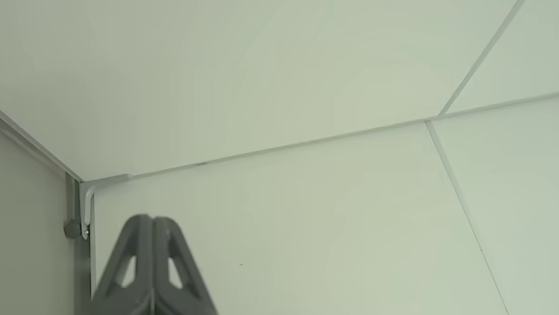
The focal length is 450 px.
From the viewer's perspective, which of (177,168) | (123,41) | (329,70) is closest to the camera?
(123,41)

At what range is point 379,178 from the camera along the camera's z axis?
121.3 cm

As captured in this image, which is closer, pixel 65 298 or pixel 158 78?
pixel 158 78

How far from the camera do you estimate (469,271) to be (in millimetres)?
1119

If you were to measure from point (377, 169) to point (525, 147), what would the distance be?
34.0 centimetres

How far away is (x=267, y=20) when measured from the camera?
784mm

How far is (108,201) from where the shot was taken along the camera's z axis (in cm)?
119.9

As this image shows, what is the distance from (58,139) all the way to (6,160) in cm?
15.1

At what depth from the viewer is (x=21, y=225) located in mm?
978

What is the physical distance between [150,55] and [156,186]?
1.693 ft

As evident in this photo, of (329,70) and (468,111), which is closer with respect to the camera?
(329,70)

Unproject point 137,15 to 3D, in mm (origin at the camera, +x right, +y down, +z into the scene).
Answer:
(-227, -234, 699)

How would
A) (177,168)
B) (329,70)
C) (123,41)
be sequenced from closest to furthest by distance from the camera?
(123,41), (329,70), (177,168)

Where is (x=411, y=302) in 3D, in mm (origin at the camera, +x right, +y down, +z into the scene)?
(283, 323, 1092)

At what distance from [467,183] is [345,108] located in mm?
347

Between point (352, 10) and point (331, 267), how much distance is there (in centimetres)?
59.6

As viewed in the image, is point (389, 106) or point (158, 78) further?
point (389, 106)

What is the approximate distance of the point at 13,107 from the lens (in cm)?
83.0

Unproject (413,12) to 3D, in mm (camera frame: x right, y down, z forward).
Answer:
(228, -253, 858)

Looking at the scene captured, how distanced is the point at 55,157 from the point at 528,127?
1.177 m

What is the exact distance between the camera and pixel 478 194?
1192 mm

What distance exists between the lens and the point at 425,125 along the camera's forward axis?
1267mm

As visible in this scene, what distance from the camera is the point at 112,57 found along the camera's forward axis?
2.530ft
